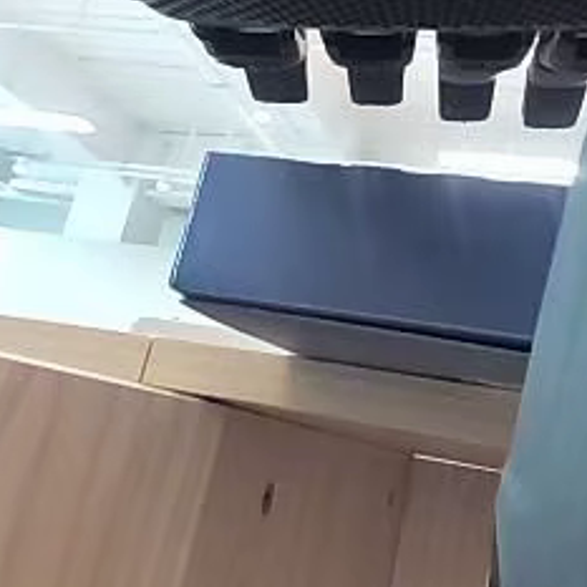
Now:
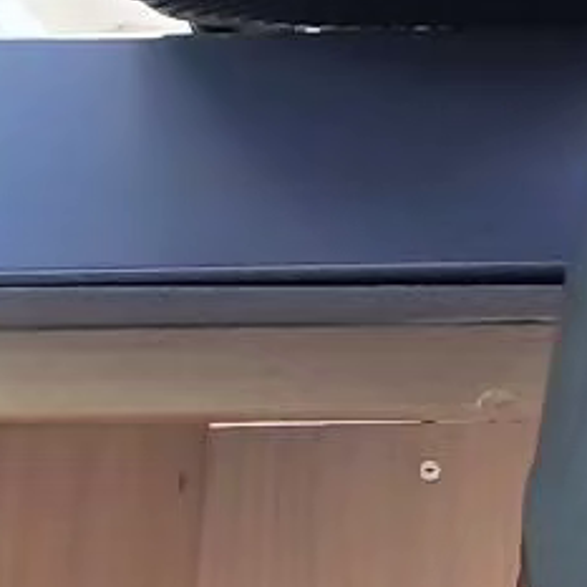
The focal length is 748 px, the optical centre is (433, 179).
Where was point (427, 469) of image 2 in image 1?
out of view
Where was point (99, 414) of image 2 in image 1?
[413, 419]
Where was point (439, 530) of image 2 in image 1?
out of view
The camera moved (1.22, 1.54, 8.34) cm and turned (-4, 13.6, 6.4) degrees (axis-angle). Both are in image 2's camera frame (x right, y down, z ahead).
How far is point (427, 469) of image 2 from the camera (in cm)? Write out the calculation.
Same point in image 1: out of view, so can't triangulate
Depth by eye ≈ 41.9 cm
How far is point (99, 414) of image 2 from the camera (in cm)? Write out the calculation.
Same point in image 1: (413, 419)
Lens distortion: small
Without the rotation = (413, 419) rotated by (4, -13.6, -6.4) degrees = (258, 380)
Parallax in x = 258 - 99 = 159 px
Pixels from centre = 258 - 433 = -175 px
Depth = (focal length × move right - pixels from centre × move ahead) / parallax = (748 × 1.22 - (-175) × 8.34) / 159 = (912.56 - (-1459.5)) / 159 = 2372.06 / 159 = 14.9 cm
